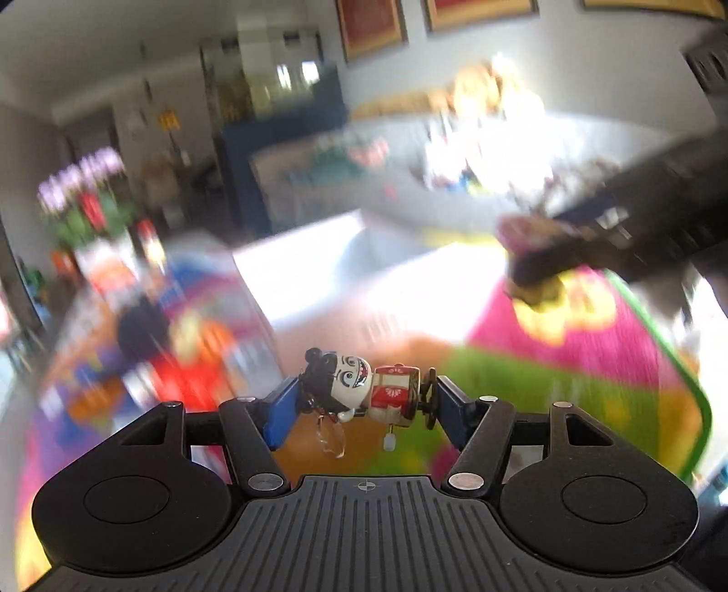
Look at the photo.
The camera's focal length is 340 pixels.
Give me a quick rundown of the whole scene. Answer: A black gripper in the foreground has a small black, white and red figure between its jaws. Behind it is a blurry, brightly coloured surface with a white box-like object and assorted colourful items on it. Further back there are flowers on the left, pale furniture, and frames on the wall.
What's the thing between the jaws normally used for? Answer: It looks like a small doll charm, normally used as a decoration on keys or a bag.
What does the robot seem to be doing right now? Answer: It seems to be holding a small figure in its gripper over a colourful surface.
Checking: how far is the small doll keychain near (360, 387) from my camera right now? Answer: It's about 5.3 inches away.
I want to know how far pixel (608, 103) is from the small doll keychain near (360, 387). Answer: Best guess: 57.3 inches.
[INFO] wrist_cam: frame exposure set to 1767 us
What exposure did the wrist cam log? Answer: 1767 us
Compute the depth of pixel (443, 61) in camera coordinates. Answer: That's 59.3 inches.
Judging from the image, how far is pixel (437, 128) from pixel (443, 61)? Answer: roughly 18.6 inches
